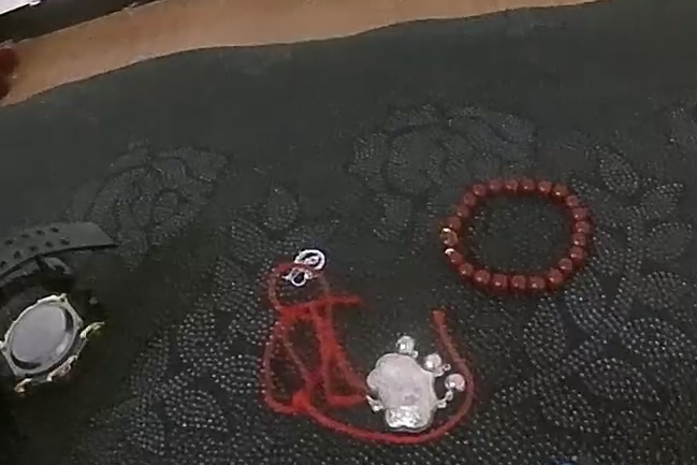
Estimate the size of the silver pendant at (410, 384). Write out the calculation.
Physical size ≈ 3.2 cm
Opposite edges: (382, 415), (439, 355)
Apparent size = √((439 − 382)² + (415 − 355)²) = 83 px
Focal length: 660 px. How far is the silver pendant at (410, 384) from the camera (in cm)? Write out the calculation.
Depth = focal length × physical size ÷ apparent size = 660 × 3.2 ÷ 83 = 25.4 cm
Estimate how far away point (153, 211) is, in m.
0.346
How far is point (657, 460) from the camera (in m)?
0.196
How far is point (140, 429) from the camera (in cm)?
26.5
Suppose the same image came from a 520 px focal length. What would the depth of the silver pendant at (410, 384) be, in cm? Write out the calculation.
Depth = focal length × physical size ÷ apparent size = 520 × 3.2 ÷ 83 = 20.0 cm
